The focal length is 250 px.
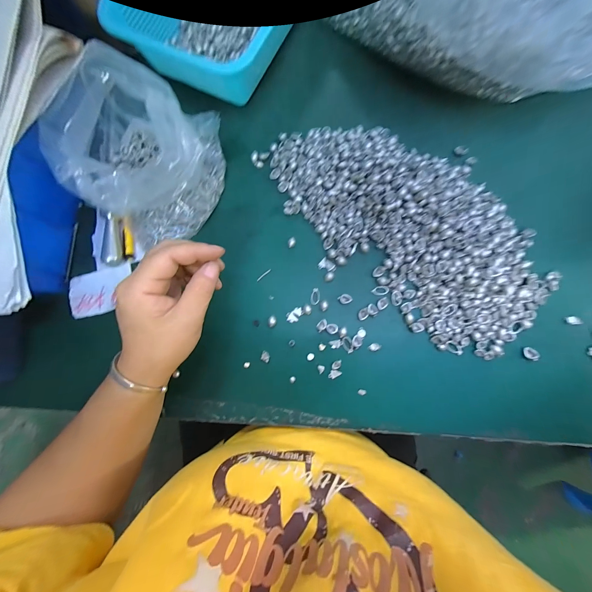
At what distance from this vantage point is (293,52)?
33.9cm

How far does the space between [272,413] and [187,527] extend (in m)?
0.131

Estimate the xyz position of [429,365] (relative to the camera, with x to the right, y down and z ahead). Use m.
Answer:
(0.144, 0.075, 0.275)

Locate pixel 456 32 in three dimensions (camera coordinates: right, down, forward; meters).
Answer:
(0.164, -0.269, 0.259)

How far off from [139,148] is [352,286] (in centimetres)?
28.7

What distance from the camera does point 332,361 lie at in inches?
11.04

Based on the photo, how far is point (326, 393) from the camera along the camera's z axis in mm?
276

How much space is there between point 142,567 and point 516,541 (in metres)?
1.164

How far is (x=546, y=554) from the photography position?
0.760 m

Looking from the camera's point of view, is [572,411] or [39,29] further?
[572,411]

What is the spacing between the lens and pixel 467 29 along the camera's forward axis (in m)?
0.255

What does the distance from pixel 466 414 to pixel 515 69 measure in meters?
0.365

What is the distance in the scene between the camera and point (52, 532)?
167 millimetres

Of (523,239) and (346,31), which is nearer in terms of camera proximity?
(523,239)

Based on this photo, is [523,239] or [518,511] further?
[518,511]

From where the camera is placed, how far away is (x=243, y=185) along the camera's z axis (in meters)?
0.317

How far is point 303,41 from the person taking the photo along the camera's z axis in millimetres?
340

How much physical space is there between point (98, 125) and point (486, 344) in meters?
0.478

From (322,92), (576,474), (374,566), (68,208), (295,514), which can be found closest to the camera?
(374,566)

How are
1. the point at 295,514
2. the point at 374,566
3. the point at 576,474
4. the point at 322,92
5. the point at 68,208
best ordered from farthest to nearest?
the point at 576,474, the point at 322,92, the point at 68,208, the point at 295,514, the point at 374,566

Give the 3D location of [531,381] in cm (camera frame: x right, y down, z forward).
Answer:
(24.8, 9.0, 26.7)

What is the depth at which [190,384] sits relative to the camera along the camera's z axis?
0.285 meters

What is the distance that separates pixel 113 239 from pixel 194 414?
0.741ft
